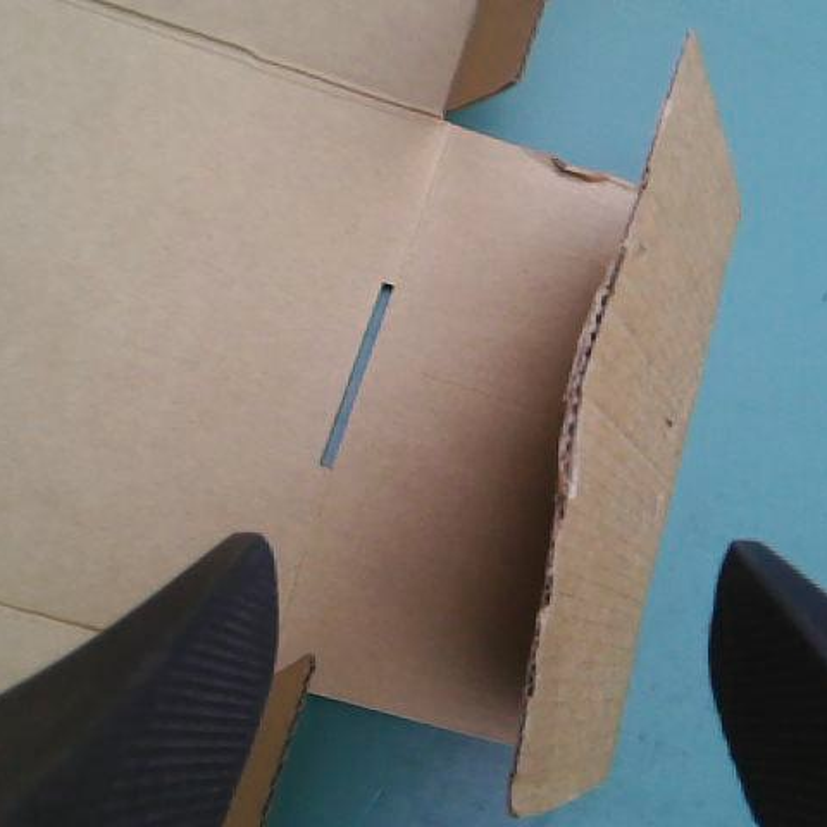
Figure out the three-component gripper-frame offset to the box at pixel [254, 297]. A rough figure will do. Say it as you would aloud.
Left: seventy-three millimetres, up: three millimetres, forward: one hundred forty-eight millimetres.
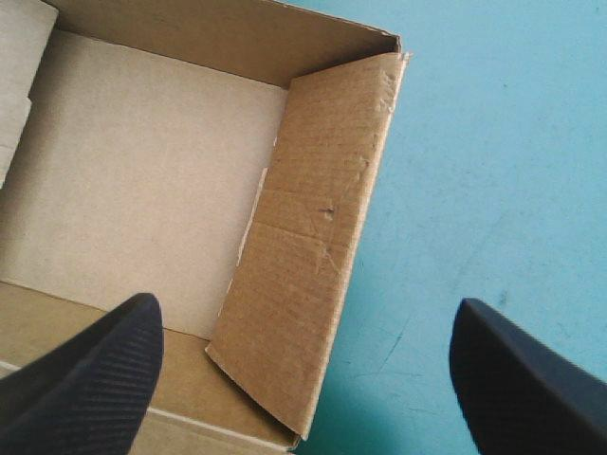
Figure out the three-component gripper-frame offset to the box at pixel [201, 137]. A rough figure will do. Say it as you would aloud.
Left: seventy millimetres, up: four millimetres, forward: two hundred ten millimetres.
